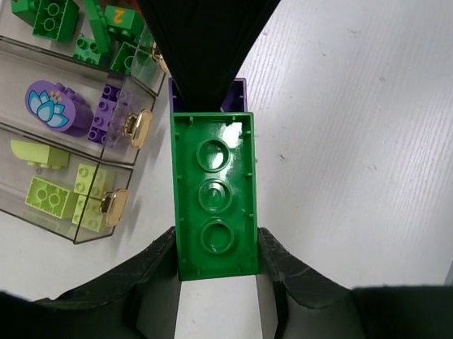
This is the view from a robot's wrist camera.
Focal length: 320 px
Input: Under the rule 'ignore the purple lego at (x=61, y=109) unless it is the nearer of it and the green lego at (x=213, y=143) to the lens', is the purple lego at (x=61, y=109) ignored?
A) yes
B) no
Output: A
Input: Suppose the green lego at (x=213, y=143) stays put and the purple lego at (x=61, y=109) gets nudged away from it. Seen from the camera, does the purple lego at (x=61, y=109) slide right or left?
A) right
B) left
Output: B
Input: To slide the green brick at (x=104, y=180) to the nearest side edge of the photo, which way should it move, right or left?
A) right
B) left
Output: B
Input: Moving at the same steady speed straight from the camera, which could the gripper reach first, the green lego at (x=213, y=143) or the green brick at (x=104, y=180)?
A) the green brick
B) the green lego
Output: B
